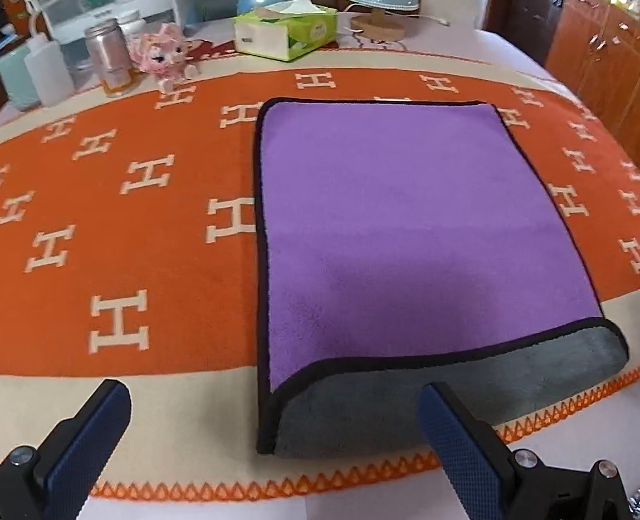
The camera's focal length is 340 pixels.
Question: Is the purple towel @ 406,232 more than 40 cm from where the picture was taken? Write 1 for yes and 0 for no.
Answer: 0

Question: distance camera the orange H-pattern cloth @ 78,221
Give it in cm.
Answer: 25.2

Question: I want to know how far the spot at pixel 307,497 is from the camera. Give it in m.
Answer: 0.156

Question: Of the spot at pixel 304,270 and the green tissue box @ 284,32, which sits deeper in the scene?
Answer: green tissue box @ 284,32

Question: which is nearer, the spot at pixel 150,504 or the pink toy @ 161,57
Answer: spot at pixel 150,504

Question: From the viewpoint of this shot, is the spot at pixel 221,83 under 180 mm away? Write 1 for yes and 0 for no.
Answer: 0

